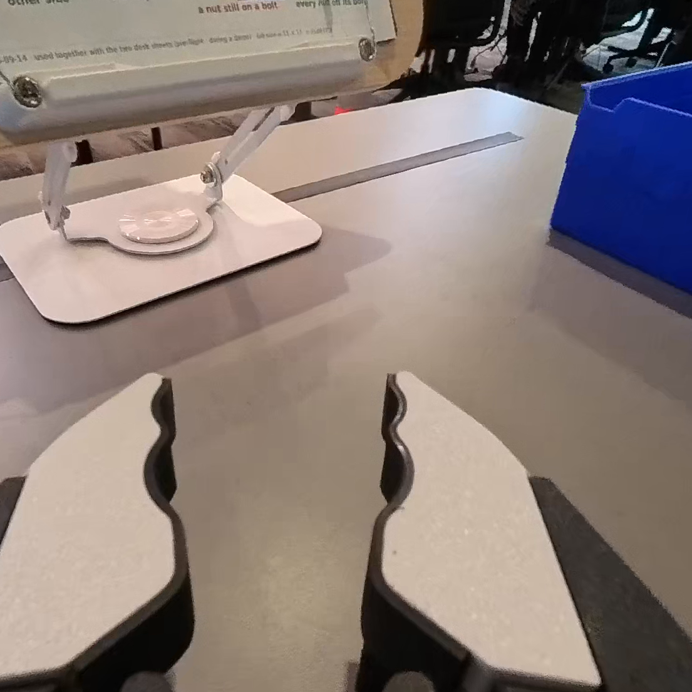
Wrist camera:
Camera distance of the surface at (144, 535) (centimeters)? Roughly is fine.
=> Roughly 7 centimeters.
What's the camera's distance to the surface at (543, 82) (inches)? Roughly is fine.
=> It's 152 inches away.
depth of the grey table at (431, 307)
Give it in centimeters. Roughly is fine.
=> Approximately 36 centimeters.
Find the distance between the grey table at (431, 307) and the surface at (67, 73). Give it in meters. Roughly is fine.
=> Estimated: 0.24 meters.
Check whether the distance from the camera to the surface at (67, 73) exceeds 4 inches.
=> Yes.
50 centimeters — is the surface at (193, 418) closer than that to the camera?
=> Yes.
